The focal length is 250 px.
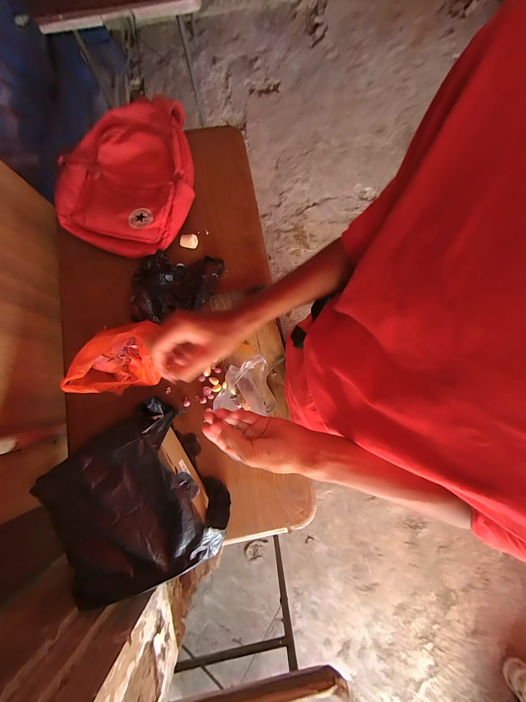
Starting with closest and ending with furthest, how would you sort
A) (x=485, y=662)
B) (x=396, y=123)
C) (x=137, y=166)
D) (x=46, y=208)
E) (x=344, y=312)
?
(x=344, y=312) → (x=137, y=166) → (x=46, y=208) → (x=485, y=662) → (x=396, y=123)

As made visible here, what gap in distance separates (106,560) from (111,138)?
43.56 inches

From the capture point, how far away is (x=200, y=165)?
77.9 cm

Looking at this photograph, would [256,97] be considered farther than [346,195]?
Yes

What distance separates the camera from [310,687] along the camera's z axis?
55.9 centimetres

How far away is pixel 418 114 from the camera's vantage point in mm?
1792

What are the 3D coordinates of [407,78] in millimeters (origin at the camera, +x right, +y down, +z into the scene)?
(1064, -1992, 1827)

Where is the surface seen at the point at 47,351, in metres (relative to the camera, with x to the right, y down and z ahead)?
(-0.672, 0.001, 0.781)

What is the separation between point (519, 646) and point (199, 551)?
183.8cm

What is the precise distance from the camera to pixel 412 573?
1.229 meters

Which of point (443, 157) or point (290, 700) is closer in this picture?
point (443, 157)

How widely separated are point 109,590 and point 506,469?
2.224 feet

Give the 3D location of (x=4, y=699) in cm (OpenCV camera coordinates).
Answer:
(-38.4, 51.8, 37.3)

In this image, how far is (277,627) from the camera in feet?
3.766

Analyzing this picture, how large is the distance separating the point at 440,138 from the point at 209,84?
2385 mm

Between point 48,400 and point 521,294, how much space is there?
0.988 m

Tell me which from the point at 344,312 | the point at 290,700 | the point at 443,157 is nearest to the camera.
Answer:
the point at 443,157

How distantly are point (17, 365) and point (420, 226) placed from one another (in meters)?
0.913

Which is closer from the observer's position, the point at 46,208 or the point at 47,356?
the point at 47,356

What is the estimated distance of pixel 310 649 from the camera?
3.925 feet

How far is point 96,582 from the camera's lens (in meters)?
0.487

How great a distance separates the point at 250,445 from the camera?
30.7 centimetres

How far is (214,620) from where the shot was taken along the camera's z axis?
1205 mm
